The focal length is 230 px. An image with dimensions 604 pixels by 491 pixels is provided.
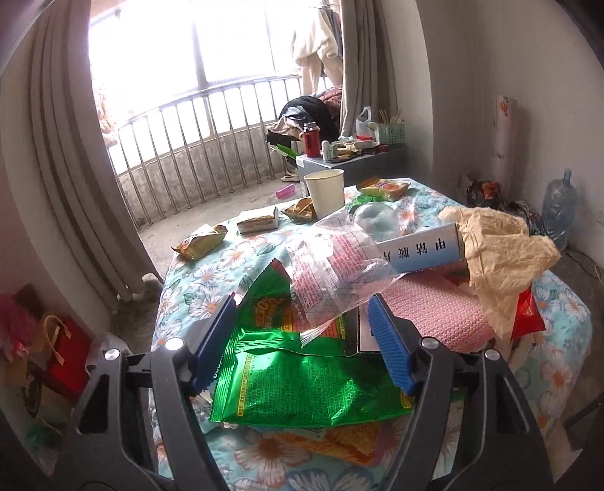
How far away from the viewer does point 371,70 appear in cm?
112.5

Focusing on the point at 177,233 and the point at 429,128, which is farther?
the point at 177,233

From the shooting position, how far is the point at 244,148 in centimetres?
208.5

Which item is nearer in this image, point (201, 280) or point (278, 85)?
point (201, 280)

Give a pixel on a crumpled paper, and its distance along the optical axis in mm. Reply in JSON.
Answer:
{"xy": [502, 256], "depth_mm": 104}

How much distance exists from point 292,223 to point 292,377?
12.27 inches

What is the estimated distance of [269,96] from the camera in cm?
193.4

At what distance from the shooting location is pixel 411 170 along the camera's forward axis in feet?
4.447

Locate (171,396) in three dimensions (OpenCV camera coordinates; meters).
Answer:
(-0.036, 0.043, 0.045)

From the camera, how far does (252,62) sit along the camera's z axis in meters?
1.827

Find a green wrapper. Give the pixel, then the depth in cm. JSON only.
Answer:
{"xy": [310, 382], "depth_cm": 15.2}

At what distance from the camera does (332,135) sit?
4.712ft

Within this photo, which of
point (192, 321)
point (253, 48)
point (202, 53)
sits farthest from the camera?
point (253, 48)

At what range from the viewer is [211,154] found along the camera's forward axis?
77.67 inches

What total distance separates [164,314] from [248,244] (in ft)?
0.607

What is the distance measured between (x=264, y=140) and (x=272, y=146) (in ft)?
1.937

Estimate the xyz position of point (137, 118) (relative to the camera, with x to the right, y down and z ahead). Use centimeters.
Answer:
(-148.1, -108.4, 146.2)

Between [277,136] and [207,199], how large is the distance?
0.987 m

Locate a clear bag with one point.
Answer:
(332, 267)

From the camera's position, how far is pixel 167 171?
1.851 metres
